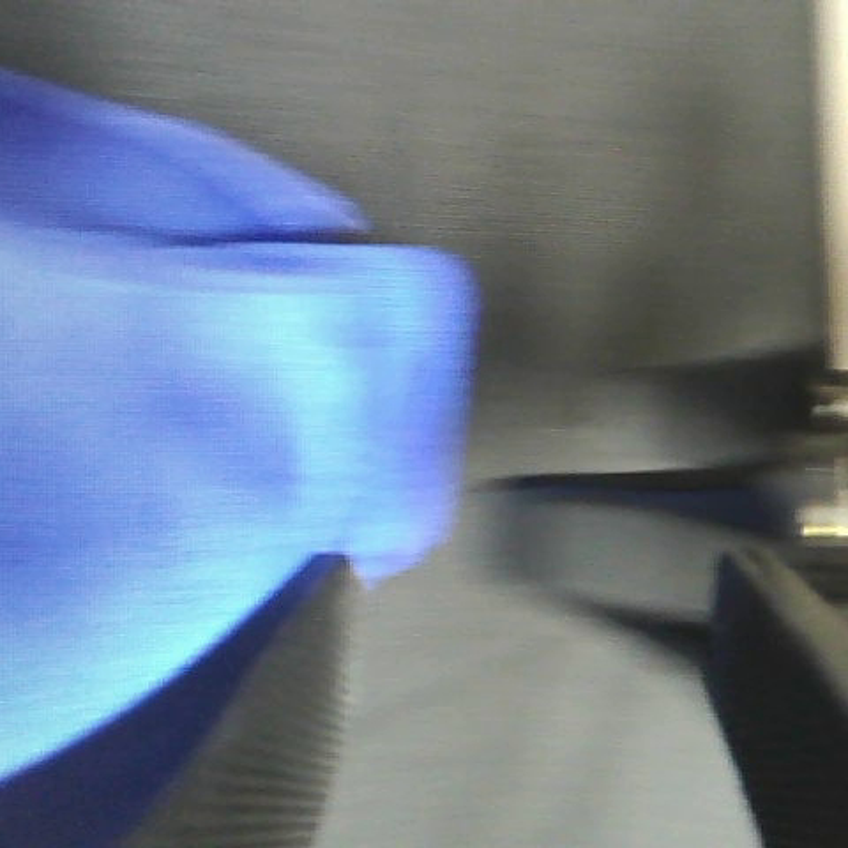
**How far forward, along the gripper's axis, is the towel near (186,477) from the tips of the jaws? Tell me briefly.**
About 0.068m, forward only.

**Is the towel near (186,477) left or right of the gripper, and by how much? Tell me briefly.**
Approximately 0.074m left.

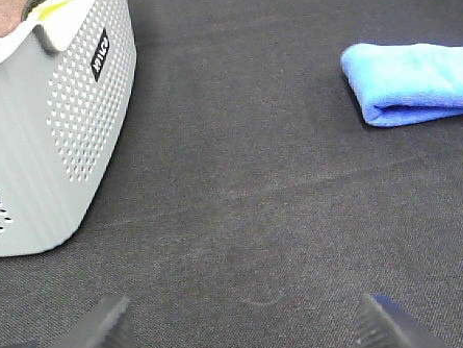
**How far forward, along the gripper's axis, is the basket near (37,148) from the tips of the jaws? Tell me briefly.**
About 0.275m, forward only.

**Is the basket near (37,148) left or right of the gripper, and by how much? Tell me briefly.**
Approximately 0.149m left.

